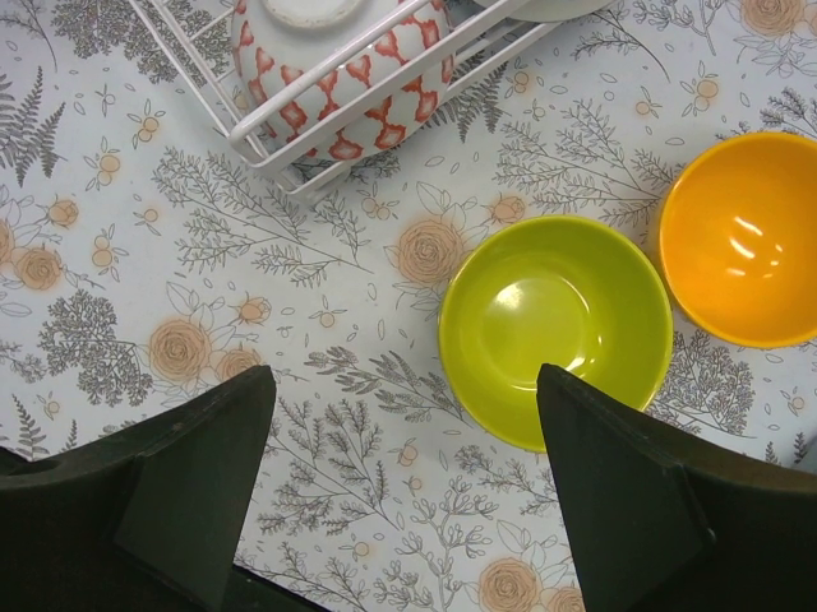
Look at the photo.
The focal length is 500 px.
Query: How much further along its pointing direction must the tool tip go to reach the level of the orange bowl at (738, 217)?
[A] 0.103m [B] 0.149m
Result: B
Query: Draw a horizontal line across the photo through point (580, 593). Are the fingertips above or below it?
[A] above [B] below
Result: A
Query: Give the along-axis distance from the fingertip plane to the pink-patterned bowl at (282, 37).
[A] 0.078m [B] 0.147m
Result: B
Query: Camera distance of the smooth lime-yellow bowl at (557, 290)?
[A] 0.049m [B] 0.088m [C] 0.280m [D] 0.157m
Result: C
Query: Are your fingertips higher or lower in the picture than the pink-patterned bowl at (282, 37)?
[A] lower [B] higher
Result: A
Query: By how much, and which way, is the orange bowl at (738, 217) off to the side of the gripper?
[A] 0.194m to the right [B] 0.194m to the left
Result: A
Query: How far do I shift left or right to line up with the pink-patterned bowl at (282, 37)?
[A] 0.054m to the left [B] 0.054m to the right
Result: A
